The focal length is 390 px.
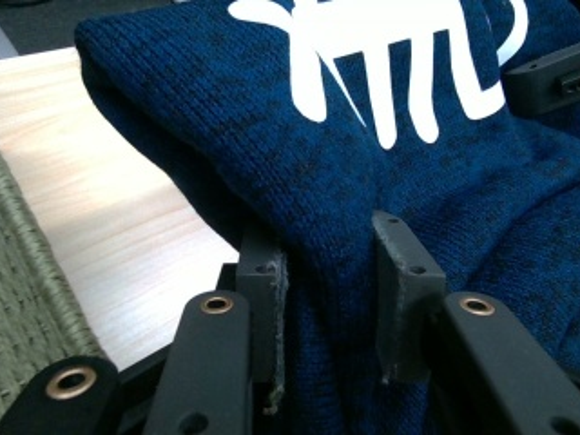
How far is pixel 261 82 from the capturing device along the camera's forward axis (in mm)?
84

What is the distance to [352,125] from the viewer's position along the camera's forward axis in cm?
9.6

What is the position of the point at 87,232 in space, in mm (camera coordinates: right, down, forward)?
(-152, 12, 293)

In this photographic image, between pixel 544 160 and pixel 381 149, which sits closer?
pixel 381 149

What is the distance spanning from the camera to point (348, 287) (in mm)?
87

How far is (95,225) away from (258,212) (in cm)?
25.7

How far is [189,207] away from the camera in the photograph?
32.9 cm

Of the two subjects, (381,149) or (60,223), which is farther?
(60,223)

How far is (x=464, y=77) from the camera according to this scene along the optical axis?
13.1 centimetres

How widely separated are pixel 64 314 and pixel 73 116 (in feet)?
0.882

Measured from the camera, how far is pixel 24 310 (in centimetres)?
24.7

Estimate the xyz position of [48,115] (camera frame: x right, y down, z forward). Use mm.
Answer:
(-216, -92, 348)

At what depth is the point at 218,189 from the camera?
0.097 meters

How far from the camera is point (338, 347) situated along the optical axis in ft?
0.288

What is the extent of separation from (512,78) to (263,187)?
145 millimetres

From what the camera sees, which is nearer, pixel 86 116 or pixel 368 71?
pixel 368 71

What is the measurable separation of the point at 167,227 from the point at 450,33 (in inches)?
9.76

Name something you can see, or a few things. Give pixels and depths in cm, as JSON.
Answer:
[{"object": "blue knit", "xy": [412, 182], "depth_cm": 11.7}]
